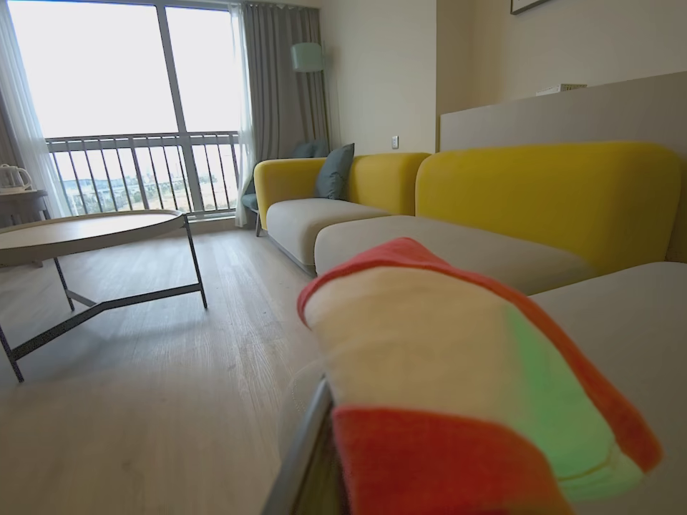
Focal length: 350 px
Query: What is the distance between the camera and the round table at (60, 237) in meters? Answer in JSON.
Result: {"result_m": 1.21}
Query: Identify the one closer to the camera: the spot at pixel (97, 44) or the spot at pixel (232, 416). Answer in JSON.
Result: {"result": "spot at pixel (232, 416)"}
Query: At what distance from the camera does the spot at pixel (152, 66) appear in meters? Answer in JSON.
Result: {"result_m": 3.17}
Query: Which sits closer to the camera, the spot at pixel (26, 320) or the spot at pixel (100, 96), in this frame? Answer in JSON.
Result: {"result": "spot at pixel (26, 320)"}
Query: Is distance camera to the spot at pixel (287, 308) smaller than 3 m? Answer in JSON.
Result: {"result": true}
